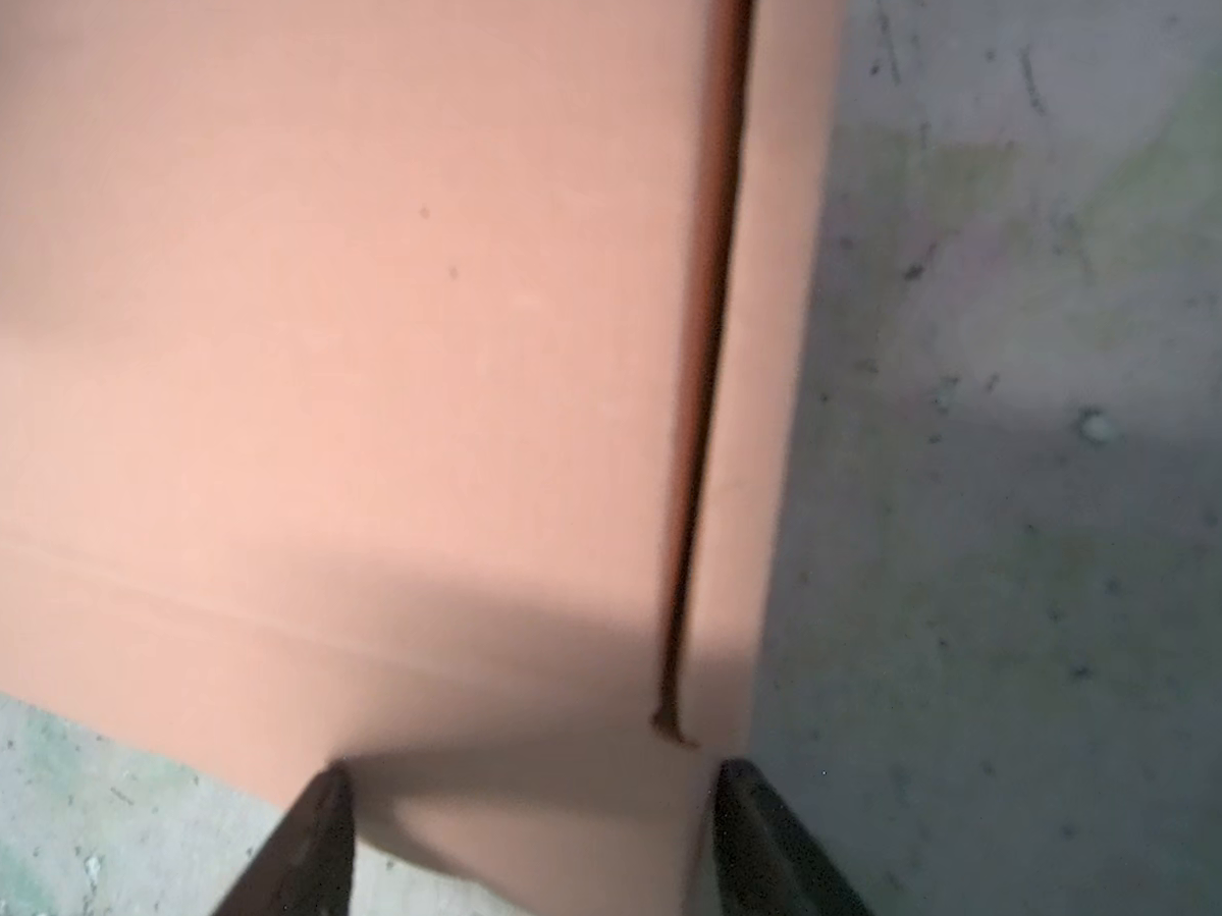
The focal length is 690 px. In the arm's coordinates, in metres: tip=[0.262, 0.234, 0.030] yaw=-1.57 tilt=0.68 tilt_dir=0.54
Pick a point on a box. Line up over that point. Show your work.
Box: at (279, 116)
Spot straight below the gripper: (517, 800)
Error right in the image ~ -0.005 m
Error up in the image ~ 0.072 m
Image right, in the arm's axes = (cos(yaw), sin(yaw)) = (cos(-1.57), sin(-1.57)) = (0.001, -1.000)
Image up, in the arm's axes = (-sin(yaw), cos(yaw)) = (1.000, 0.001)
Move = error right * image right + error up * image up = -0.005 * (0.001, -1.000) + 0.072 * (1.000, 0.001) = (0.072, 0.005) m
Target = tip + move = (0.262, 0.234) + (0.072, 0.005) = (0.334, 0.239) m
Length of the move = sqrt(0.072**2 + 0.005**2) = 0.072 m
Lined up already (within 0.02 m)? 0.072 >= 0.02, so no
